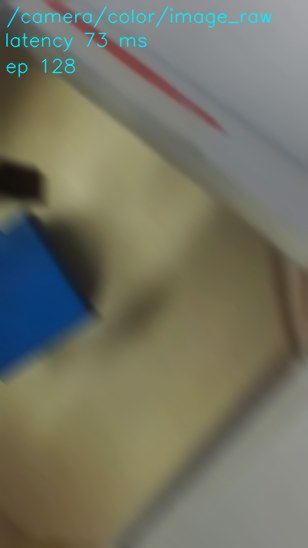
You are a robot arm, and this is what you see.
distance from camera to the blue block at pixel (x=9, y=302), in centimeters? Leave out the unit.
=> 17.5
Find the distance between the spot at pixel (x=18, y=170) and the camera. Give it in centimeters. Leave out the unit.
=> 14.1
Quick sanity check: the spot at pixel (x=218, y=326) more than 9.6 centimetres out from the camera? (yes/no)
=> yes
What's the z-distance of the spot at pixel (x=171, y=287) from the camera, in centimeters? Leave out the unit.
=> 17.8
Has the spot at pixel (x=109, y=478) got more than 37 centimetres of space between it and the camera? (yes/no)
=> no
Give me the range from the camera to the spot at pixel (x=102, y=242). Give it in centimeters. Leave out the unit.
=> 18.1
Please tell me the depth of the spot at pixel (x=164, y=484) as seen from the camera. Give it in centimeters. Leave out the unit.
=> 18.7
